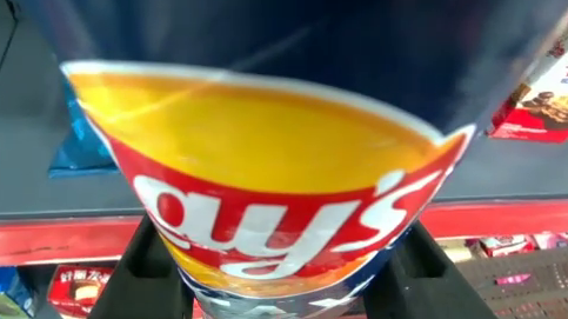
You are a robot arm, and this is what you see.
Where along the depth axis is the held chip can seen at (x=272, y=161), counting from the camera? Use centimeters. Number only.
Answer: 4.6
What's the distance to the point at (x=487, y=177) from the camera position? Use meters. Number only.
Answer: 0.432
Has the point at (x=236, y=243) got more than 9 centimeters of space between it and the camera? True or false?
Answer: false
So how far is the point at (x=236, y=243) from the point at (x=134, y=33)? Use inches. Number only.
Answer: 1.4
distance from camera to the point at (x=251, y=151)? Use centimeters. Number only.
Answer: 4.4
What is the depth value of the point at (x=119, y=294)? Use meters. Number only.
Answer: 0.076
